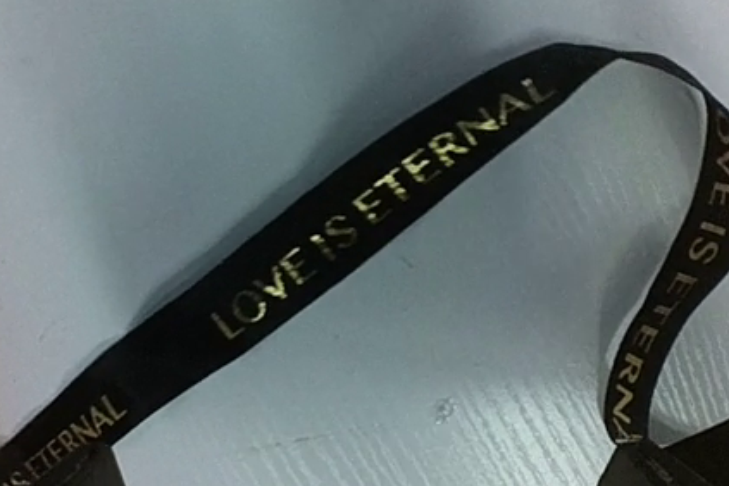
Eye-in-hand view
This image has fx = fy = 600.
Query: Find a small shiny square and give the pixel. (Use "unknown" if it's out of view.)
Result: unknown
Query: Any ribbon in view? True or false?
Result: True.
